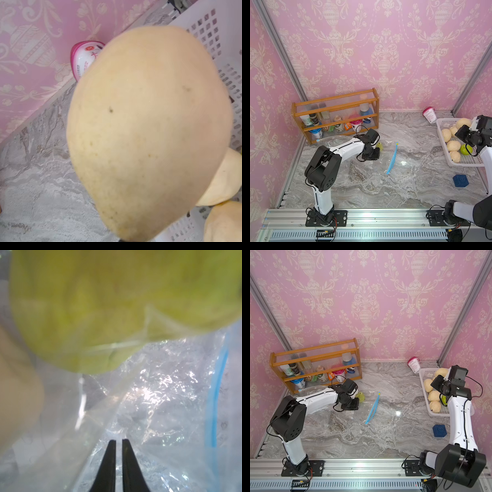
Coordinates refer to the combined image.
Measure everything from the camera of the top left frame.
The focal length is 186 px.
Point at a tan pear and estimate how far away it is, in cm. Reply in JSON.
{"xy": [147, 130], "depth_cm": 7.4}
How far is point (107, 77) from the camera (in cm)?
7.7
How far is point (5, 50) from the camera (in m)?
0.387
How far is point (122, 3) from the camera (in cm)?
42.1
